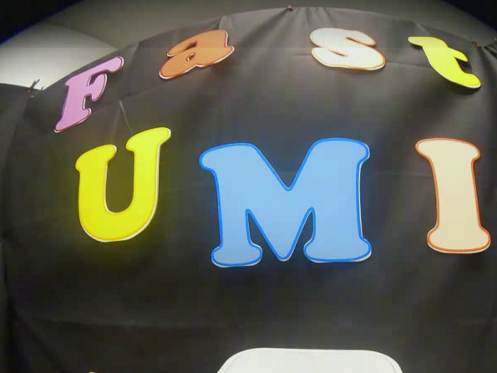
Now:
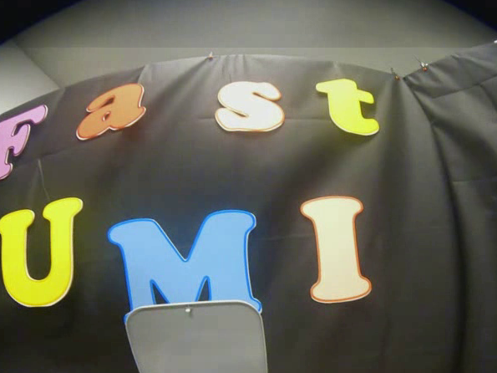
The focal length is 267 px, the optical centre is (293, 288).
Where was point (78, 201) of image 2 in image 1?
[165, 131]
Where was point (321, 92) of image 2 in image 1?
[414, 44]
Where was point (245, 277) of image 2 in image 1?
[356, 211]
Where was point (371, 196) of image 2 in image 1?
[486, 145]
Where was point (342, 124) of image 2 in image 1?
[445, 73]
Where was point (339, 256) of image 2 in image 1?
[459, 201]
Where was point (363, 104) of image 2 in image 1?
[459, 61]
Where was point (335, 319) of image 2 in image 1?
[448, 275]
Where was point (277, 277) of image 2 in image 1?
[391, 217]
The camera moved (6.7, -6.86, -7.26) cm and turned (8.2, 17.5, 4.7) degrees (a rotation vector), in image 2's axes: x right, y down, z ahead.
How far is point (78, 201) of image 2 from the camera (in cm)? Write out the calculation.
Match in image 1: (165, 131)
Lens distortion: too large to triangulate
Depth ≈ 47.2 cm
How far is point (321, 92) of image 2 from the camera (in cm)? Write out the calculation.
Match in image 1: (414, 44)
Lens distortion: too large to triangulate
Depth ≈ 61.6 cm
